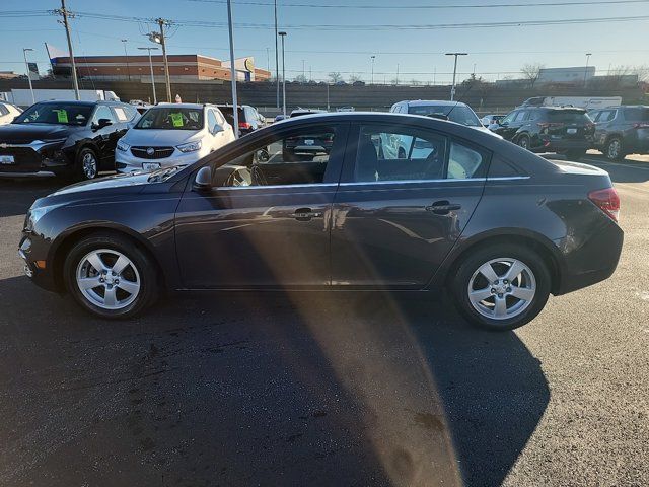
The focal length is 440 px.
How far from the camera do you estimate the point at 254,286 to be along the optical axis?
3475mm

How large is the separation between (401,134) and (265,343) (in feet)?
6.31

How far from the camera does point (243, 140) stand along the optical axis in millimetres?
3396

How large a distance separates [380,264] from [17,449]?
8.10 feet

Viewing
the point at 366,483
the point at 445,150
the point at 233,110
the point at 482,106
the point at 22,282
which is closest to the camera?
the point at 366,483

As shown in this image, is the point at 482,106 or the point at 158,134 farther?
the point at 482,106

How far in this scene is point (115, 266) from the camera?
3.52 meters

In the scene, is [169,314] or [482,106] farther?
[482,106]

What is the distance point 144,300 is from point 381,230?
1.99 meters

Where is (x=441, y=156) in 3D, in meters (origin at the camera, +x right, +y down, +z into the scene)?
(0.91, -0.67, 3.39)

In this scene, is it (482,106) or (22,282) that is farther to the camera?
(482,106)

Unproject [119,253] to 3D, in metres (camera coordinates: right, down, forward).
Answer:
(-1.64, 0.08, 3.49)

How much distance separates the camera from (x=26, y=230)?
3592mm

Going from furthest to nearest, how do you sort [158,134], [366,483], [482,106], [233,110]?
[482,106]
[233,110]
[158,134]
[366,483]

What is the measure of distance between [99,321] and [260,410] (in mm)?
1851

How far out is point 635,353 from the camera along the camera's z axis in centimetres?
322

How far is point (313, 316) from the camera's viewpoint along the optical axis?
12.3 ft

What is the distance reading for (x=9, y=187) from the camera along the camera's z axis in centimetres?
961

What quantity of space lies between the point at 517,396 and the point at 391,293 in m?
1.15

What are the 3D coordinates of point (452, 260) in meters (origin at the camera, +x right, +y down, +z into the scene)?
(0.98, 0.13, 3.35)

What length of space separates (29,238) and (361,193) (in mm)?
2711

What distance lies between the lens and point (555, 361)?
3119 mm

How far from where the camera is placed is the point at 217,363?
304cm
